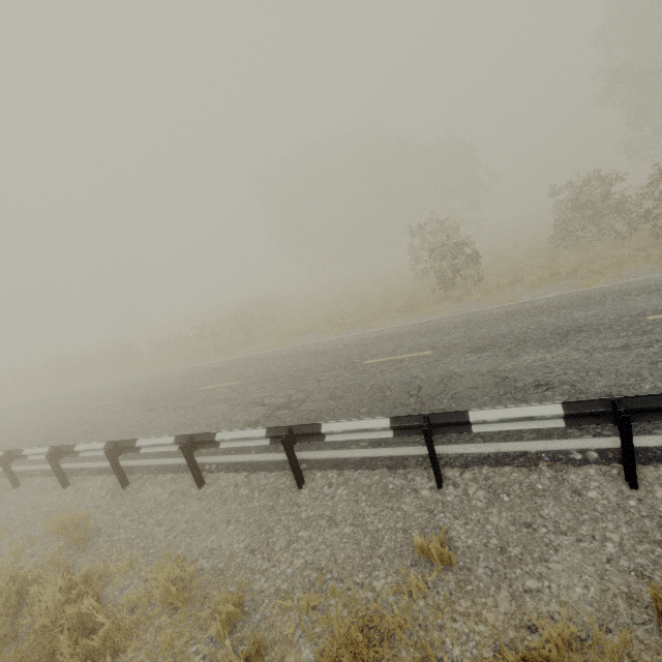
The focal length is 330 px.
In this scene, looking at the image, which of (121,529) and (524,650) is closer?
(524,650)

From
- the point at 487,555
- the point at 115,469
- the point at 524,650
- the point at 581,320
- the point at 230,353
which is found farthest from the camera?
the point at 230,353

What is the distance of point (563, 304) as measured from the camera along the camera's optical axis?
867cm

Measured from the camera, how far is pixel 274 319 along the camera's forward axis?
20953 mm

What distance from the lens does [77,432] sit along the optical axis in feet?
34.0

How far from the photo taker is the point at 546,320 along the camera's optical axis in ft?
25.8

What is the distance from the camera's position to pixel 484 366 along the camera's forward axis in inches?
255

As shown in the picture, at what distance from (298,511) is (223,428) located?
3485 mm

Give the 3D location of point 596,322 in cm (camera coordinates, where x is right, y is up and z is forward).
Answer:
(555, 18, 692)

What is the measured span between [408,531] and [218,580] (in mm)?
2273

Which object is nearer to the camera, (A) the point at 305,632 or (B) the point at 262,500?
(A) the point at 305,632

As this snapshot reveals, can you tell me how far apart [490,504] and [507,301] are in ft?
28.8

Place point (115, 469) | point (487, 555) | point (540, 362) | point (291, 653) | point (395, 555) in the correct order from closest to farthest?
point (291, 653) < point (487, 555) < point (395, 555) < point (540, 362) < point (115, 469)

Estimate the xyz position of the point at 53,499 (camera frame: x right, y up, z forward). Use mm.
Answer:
(-5916, -3580, 7051)

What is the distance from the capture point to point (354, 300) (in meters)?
19.6

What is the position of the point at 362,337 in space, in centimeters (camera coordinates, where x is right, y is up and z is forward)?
(109, -23, 1142)

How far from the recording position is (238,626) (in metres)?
3.27

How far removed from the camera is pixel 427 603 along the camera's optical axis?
2969mm

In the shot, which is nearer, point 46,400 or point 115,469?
point 115,469

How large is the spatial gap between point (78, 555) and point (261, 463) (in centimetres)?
294

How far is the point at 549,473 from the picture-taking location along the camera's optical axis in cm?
389

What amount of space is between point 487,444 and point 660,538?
1.78 metres
